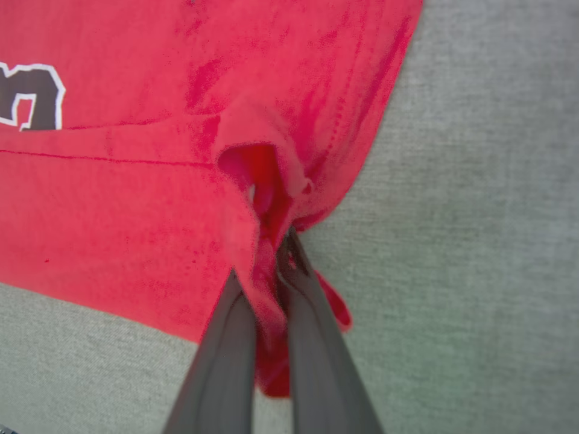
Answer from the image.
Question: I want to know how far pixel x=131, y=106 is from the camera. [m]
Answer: Approx. 0.113 meters

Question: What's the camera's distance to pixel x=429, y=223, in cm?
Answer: Approx. 9.6 centimeters

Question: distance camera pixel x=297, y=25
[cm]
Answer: Approx. 9.8 centimeters

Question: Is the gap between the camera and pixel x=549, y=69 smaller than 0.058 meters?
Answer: No

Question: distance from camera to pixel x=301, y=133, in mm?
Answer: Approx. 97 millimeters

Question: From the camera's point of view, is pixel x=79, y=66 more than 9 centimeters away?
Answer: Yes

